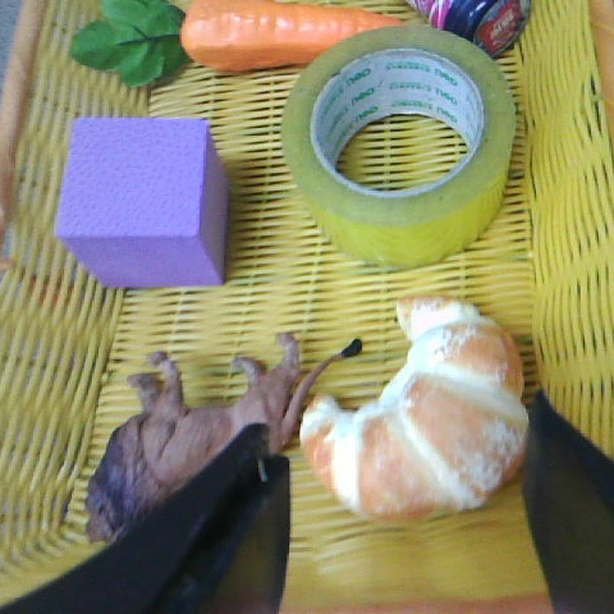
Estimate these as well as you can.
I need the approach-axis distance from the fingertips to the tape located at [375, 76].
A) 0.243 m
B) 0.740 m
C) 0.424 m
A
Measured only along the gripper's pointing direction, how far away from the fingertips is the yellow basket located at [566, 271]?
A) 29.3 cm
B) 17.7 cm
B
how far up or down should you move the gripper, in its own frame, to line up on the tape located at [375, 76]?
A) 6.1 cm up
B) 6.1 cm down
A
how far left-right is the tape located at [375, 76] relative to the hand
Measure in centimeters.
1.2 cm to the left
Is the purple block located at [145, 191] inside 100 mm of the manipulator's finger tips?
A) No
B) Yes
A
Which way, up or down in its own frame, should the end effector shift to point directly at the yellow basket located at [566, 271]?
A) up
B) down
B
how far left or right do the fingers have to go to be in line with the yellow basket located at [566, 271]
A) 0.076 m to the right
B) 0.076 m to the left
A
